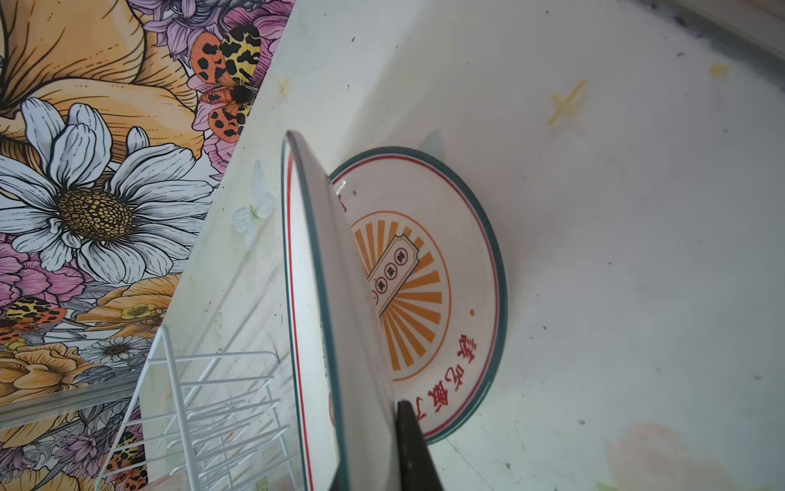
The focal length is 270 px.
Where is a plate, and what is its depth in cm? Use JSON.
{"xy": [426, 246], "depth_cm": 19.3}
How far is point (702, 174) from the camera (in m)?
0.117
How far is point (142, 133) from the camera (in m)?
0.363
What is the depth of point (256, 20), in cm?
33.5
